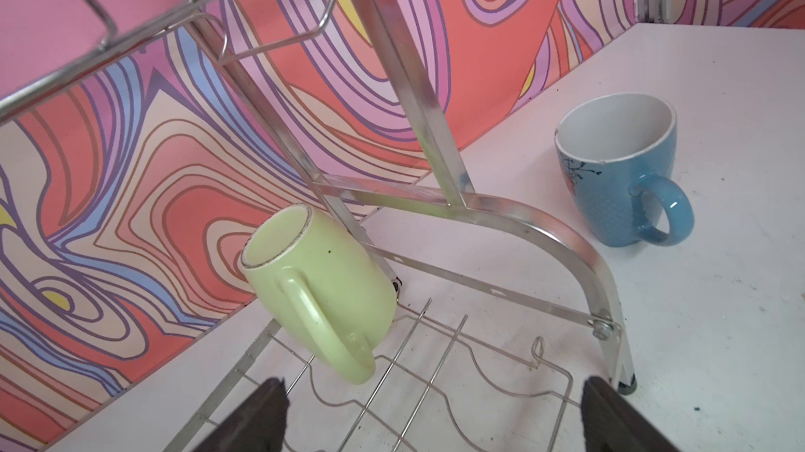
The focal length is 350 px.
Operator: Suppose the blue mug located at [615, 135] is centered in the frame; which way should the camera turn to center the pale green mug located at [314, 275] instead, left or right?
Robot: left
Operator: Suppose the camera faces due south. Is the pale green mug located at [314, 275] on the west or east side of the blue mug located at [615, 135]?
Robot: east
